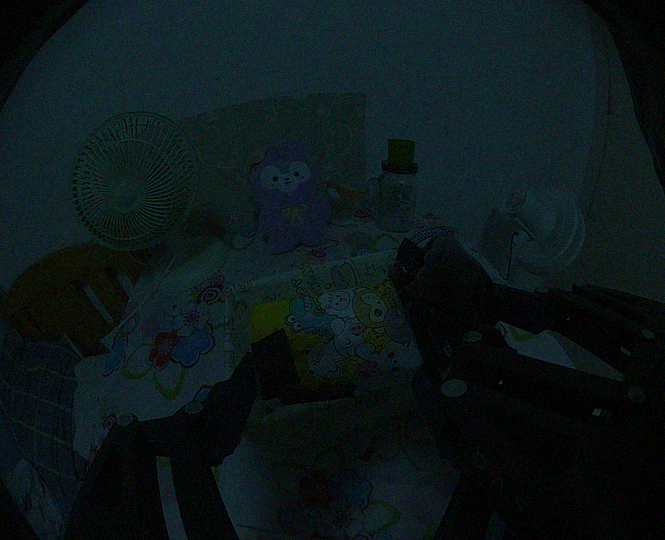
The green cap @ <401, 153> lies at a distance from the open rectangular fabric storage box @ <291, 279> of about 32 centimetres.
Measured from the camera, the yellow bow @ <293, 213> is 44 centimetres away.
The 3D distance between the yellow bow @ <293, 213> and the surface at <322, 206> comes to 6 centimetres.
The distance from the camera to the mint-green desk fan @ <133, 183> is 23 centimetres.
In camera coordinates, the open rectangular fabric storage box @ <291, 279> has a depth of 27 centimetres.
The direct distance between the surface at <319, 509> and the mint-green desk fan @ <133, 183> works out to 43 centimetres.
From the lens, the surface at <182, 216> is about 33 centimetres away.
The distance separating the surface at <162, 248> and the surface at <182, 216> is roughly 26 centimetres.
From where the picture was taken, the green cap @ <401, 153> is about 41 centimetres away.
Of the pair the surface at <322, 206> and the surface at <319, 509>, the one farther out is the surface at <322, 206>.
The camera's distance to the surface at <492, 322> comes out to 10 centimetres.
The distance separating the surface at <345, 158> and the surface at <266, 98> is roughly 23 centimetres.
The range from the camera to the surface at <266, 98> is 39 centimetres.
